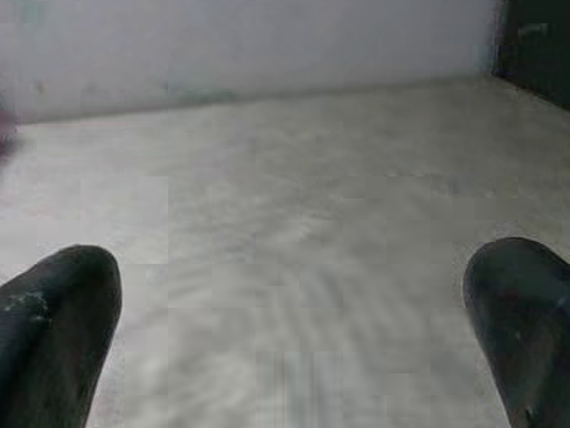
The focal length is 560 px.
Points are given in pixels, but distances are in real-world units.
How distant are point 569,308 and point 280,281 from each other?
67.5 centimetres

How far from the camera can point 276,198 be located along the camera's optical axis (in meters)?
0.941

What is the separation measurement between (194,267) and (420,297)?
30.4cm

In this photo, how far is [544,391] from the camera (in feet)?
0.254

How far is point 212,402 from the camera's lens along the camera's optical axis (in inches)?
22.01

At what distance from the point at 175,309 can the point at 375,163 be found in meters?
0.523

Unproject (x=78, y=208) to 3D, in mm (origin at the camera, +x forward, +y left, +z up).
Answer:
(921, 345, 9)

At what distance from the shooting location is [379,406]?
0.553 meters

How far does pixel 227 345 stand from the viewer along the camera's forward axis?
634mm

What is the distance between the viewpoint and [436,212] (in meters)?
0.895

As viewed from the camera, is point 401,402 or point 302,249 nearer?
point 401,402

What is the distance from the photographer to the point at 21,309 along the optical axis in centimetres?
7.0

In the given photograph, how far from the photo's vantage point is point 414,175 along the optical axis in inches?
39.67

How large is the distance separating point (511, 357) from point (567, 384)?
1.4 centimetres

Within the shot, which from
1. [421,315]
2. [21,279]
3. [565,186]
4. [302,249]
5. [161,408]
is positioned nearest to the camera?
[21,279]

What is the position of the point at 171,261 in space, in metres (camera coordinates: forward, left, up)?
(0.782, 0.161, -0.068)

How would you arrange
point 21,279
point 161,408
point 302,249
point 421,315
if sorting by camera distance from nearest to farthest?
point 21,279 → point 161,408 → point 421,315 → point 302,249

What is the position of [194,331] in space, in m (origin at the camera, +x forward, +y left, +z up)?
(0.653, 0.107, -0.140)

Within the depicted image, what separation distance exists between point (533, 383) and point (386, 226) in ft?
2.600

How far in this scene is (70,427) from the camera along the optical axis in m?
0.079

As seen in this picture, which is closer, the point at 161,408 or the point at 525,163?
the point at 161,408

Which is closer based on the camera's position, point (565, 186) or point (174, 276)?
point (174, 276)

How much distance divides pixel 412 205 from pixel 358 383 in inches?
15.87
